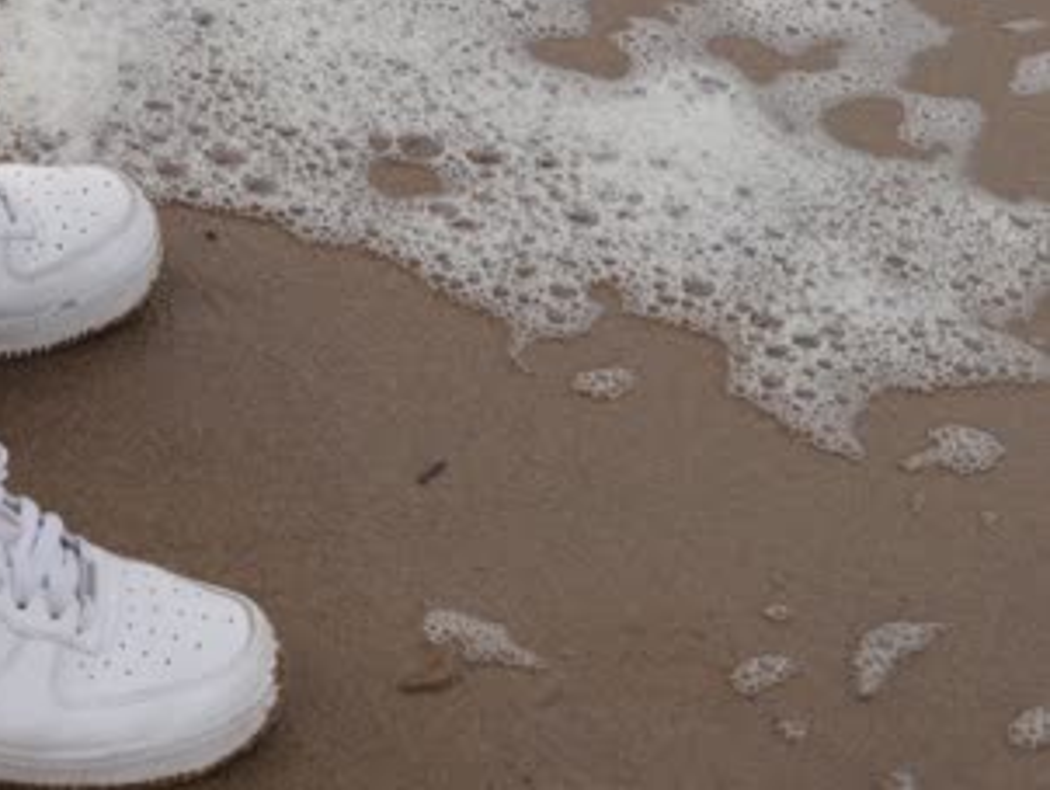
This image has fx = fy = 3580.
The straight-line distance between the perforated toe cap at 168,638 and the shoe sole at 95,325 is 26 cm.
